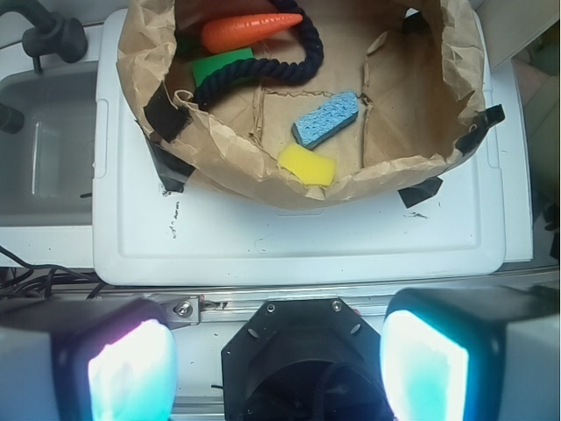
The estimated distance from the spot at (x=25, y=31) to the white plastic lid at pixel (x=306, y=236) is 38 cm.
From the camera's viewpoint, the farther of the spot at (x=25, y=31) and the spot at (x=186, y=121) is the spot at (x=25, y=31).
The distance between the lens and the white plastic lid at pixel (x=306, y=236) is 28 cm.
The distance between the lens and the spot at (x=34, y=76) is 31 cm.
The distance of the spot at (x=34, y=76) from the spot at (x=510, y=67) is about 55 cm.
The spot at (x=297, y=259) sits 28 cm from the camera.
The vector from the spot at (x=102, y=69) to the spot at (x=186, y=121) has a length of 21 cm.
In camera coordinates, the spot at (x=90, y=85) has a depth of 32 cm.
